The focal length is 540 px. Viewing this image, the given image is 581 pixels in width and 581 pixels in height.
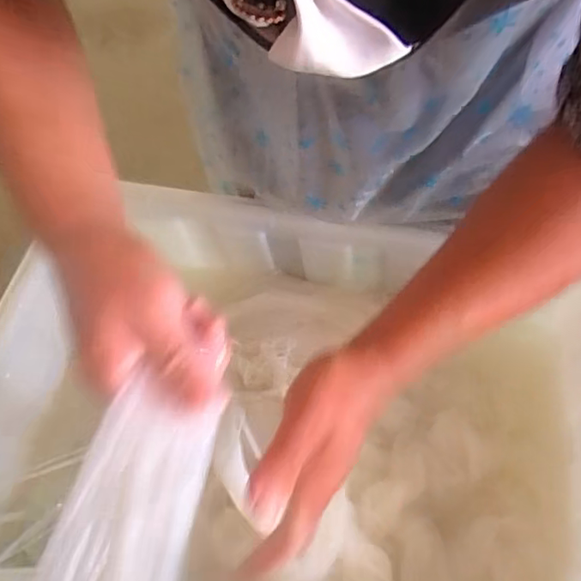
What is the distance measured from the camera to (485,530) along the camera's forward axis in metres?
0.569

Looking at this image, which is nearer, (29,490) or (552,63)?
(552,63)

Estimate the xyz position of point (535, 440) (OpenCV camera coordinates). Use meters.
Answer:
(0.289, 0.177, 0.608)

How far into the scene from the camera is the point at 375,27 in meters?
0.226

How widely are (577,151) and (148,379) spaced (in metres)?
0.247

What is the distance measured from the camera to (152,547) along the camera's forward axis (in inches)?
8.89

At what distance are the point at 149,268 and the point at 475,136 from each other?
35.3 cm

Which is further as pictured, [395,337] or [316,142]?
[316,142]

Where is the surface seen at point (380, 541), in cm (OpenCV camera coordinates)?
(9.6, 26.7, 54.9)

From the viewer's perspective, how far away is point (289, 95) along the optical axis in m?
0.466

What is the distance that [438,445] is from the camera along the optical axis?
2.018 ft

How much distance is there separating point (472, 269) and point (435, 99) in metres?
0.201

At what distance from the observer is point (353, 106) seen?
446 millimetres

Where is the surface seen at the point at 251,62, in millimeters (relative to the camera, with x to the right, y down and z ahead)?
(-32, -191, 478)

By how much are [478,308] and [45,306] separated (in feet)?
1.839

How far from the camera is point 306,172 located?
54.0 centimetres

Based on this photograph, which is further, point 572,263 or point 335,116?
point 335,116

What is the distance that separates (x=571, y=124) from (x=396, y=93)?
6.66 inches

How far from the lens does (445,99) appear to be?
436mm

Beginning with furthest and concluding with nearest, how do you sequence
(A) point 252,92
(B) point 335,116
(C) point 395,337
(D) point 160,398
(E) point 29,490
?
(E) point 29,490, (A) point 252,92, (B) point 335,116, (C) point 395,337, (D) point 160,398

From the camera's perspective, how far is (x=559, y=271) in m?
0.295

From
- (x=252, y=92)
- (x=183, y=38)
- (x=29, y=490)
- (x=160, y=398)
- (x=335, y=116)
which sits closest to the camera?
(x=160, y=398)

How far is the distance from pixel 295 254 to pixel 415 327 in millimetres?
448
